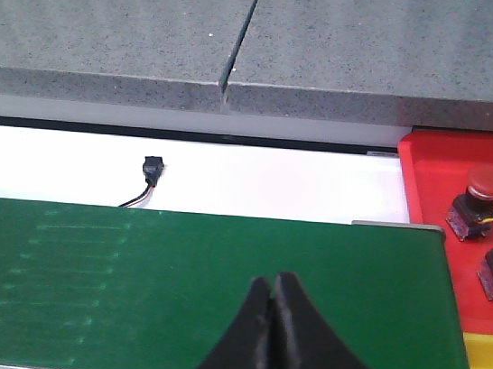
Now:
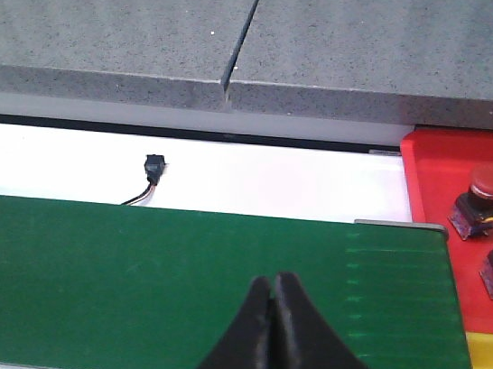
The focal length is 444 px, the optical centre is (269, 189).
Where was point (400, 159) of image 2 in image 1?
[398, 160]
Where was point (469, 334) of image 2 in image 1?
[466, 335]
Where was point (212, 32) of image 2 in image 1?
[210, 34]
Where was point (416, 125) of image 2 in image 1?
[414, 127]
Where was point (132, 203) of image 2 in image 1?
[130, 205]
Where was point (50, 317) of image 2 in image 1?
[48, 318]
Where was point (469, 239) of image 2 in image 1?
[466, 240]
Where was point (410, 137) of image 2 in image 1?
[407, 139]
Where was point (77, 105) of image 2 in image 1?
[75, 106]
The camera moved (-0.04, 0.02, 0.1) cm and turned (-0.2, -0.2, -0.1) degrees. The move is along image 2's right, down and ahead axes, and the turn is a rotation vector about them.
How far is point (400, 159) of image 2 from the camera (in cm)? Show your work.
In image 1: (398, 160)
Lens distortion: small
With the camera's turn undone = (398, 160) rotated by (0.2, 0.2, 0.1) degrees = (400, 159)
Shift in x = 400 - 400 = 0 px, too small to triangulate
Depth by eye ~ 54.5 cm
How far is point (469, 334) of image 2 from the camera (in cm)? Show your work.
In image 1: (466, 335)
Lens distortion: small
With the camera's turn undone = (466, 335) rotated by (0.2, 0.2, 0.1) degrees = (467, 334)
Shift in x = 467 - 469 = -2 px, too small to triangulate
Depth by eye ~ 35.5 cm
